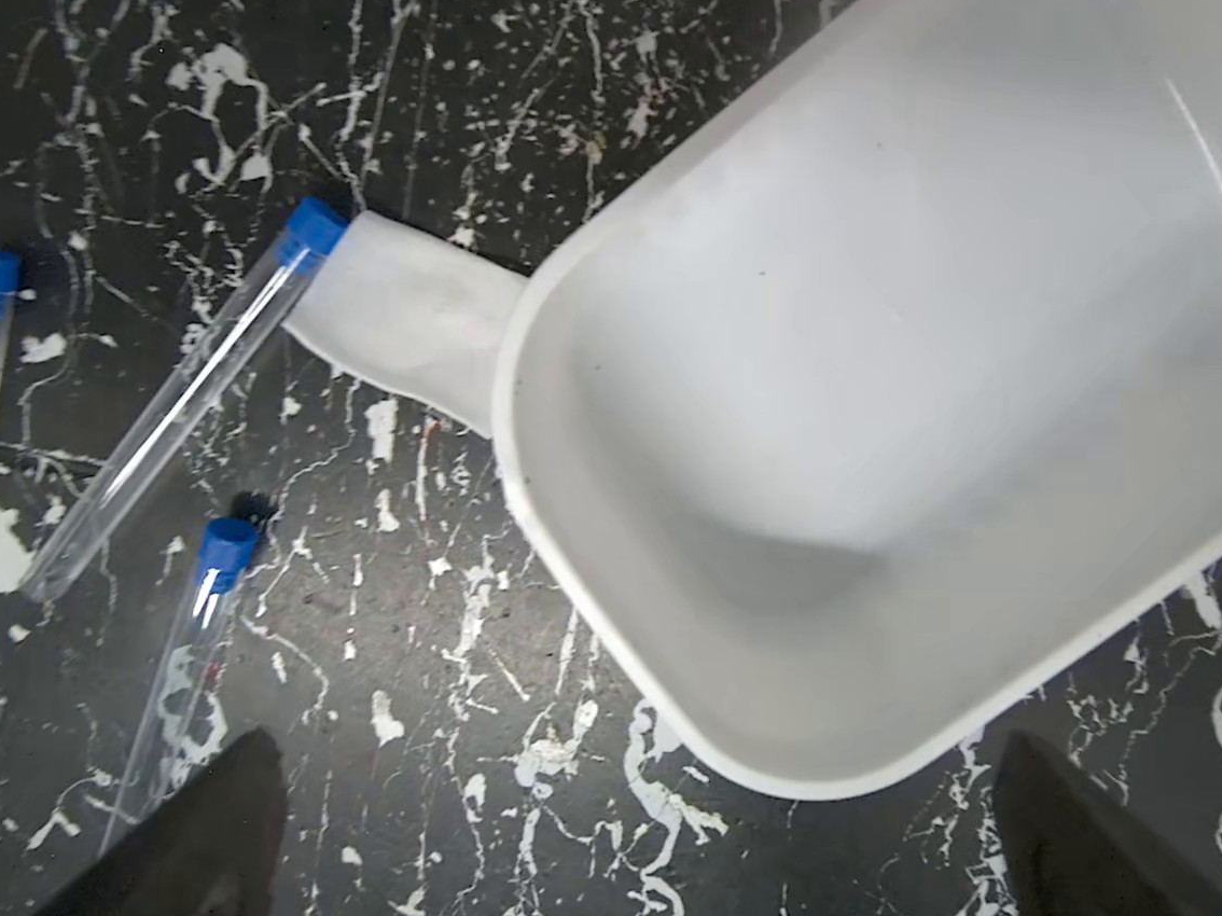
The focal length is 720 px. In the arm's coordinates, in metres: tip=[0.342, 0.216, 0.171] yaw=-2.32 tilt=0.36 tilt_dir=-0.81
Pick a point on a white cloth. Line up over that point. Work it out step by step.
White cloth: at (405, 308)
Where the gripper would land: (638, 459)
Gap right in the image ≈ -0.075 m
Gap up in the image ≈ 0.049 m
Image right, in the arm's axes = (cos(yaw), sin(yaw)) = (cos(-2.32), sin(-2.32)) = (-0.681, -0.732)
Image up, in the arm's axes = (-sin(yaw), cos(yaw)) = (0.732, -0.681)
Move = gap right * image right + gap up * image up = -0.075 * (-0.681, -0.732) + 0.049 * (0.732, -0.681) = (0.087, 0.022) m
New position = tip + move = (0.342, 0.216) + (0.087, 0.022) = (0.429, 0.238) m
Distance to move = sqrt(0.087^2 + 0.022^2) = 0.090 m
Lined up already (within 0.02 m)? 0.090 >= 0.02, so no
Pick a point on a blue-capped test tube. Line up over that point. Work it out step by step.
Blue-capped test tube: at (175, 731)
Where the gripper would land: (638, 459)
Gap right in the image ≈ -0.165 m
Gap up in the image ≈ -0.094 m
Image right, in the arm's axes = (cos(yaw), sin(yaw)) = (cos(-2.32), sin(-2.32)) = (-0.681, -0.732)
Image up, in the arm's axes = (-sin(yaw), cos(yaw)) = (0.732, -0.681)
Move = gap right * image right + gap up * image up = -0.165 * (-0.681, -0.732) + (-0.094) * (0.732, -0.681) = (0.044, 0.185) m
New position = tip + move = (0.342, 0.216) + (0.044, 0.185) = (0.386, 0.401) m
Distance to move = sqrt(0.044^2 + 0.185^2) = 0.190 m
Lined up already (within 0.02 m)? 0.190 >= 0.02, so no
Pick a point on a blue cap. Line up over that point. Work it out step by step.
Blue cap: at (233, 538)
Where the gripper would land: (638, 459)
Gap right in the image ≈ -0.134 m
Gap up in the image ≈ -0.022 m
Image right, in the arm's axes = (cos(yaw), sin(yaw)) = (cos(-2.32), sin(-2.32)) = (-0.681, -0.732)
Image up, in the arm's axes = (-sin(yaw), cos(yaw)) = (0.732, -0.681)
Move = gap right * image right + gap up * image up = -0.134 * (-0.681, -0.732) + (-0.022) * (0.732, -0.681) = (0.075, 0.113) m
New position = tip + move = (0.342, 0.216) + (0.075, 0.113) = (0.417, 0.329) m
Distance to move = sqrt(0.075^2 + 0.113^2) = 0.136 m
Lined up already (within 0.02 m)? 0.136 >= 0.02, so no
